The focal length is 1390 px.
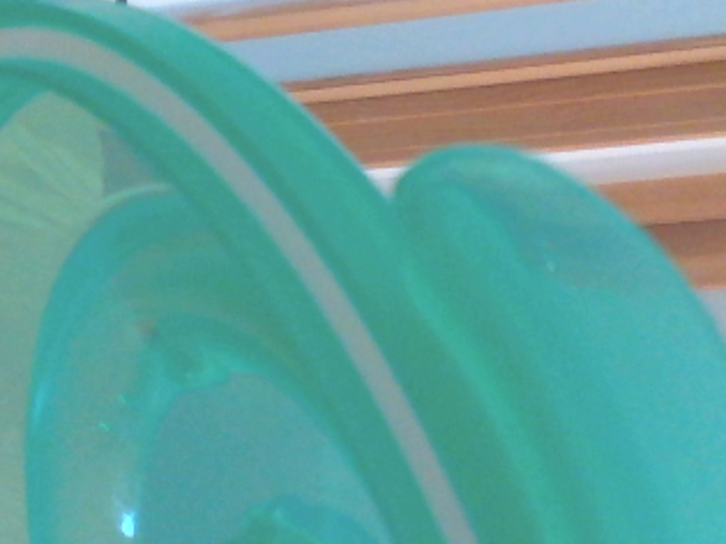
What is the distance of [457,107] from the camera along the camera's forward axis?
1.730m

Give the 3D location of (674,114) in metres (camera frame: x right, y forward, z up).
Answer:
(0.365, 1.688, 0.187)

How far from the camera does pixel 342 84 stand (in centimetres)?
169.8

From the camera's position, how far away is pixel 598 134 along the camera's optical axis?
1.700 m

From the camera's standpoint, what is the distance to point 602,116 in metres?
1.704

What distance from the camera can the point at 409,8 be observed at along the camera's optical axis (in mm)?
1169

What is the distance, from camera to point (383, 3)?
1.173 meters

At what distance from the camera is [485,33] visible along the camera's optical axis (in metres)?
1.607

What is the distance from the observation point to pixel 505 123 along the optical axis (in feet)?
5.648

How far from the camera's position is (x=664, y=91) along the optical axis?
1.694 m
